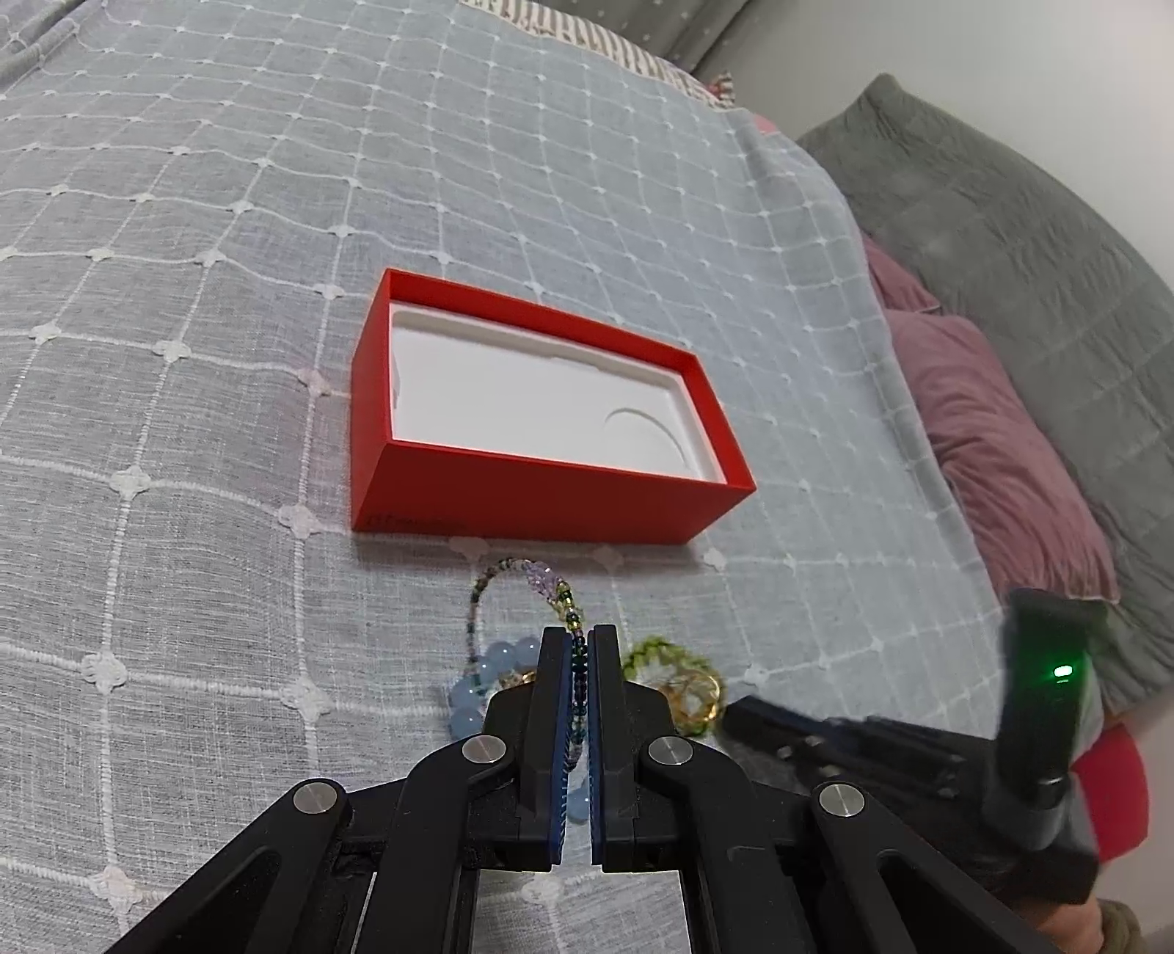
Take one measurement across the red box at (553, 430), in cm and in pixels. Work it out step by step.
True span ≈ 11.1 cm
Opposite edges: (547, 541), (560, 311)
Span in the image = √((560 − 547)² + (541 − 311)²) = 230 px
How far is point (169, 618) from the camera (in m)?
0.134
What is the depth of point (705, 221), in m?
0.675
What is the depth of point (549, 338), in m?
0.258
